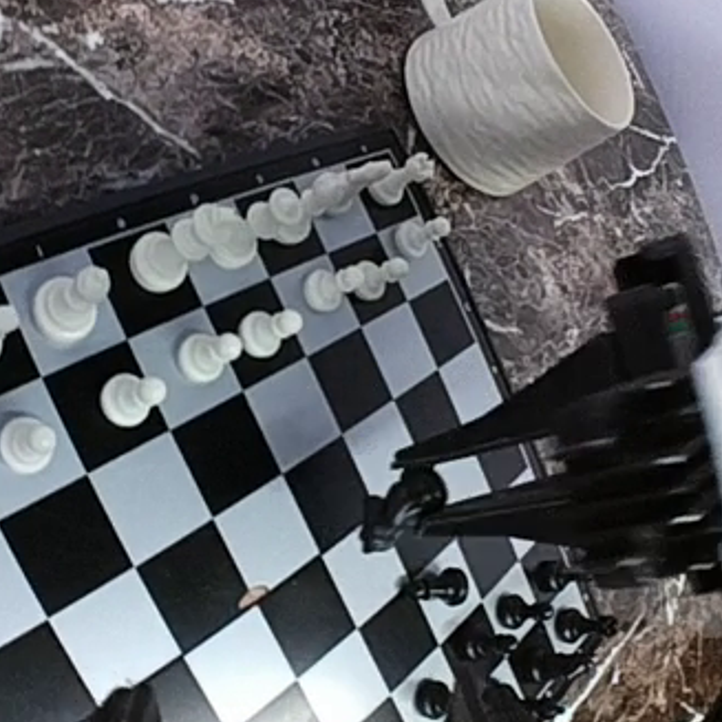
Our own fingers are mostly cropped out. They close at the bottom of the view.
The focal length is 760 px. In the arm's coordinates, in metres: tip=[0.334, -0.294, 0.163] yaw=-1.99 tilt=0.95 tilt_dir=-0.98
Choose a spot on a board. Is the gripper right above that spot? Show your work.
Board: at (29, 595)
Going straight down, the gripper lands at: (26, 639)
Gap right in the picture ≈ 0.001 m
Gap up in the picture ≈ 0.013 m
Picture right, in the arm's axes = (cos(yaw), sin(yaw)) = (cos(-1.99), sin(-1.99)) = (-0.407, -0.913)
Picture up, in the arm's axes = (-sin(yaw), cos(yaw)) = (0.913, -0.407)
Move = gap right × picture right + gap up × picture up = 0.001 × (-0.407, -0.913) + 0.013 × (0.913, -0.407) = (0.011, -0.006) m
Goal = tip + move = (0.334, -0.294) + (0.011, -0.006) = (0.345, -0.300) m
Length of the move = √(0.011² + (-0.006)²) = 0.013 m
Lined up (within 0.02 m)? 0.013 < 0.02, so yes
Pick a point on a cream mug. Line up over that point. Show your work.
Cream mug: at (515, 80)
Going straight down, the gripper lands at: (26, 639)
Gap right in the picture ≈ 0.185 m
Gap up in the picture ≈ 0.234 m
Picture right, in the arm's axes = (cos(yaw), sin(yaw)) = (cos(-1.99), sin(-1.99)) = (-0.407, -0.913)
Picture up, in the arm's axes = (-sin(yaw), cos(yaw)) = (0.913, -0.407)
Move = gap right × picture right + gap up × picture up = 0.185 × (-0.407, -0.913) + 0.234 × (0.913, -0.407) = (0.138, -0.264) m
Goal = tip + move = (0.334, -0.294) + (0.138, -0.264) = (0.472, -0.558) m
Length of the move = √(0.138² + (-0.264)²) = 0.298 m
Already lined up (within 0.02 m)? 0.298 ≥ 0.02, so no
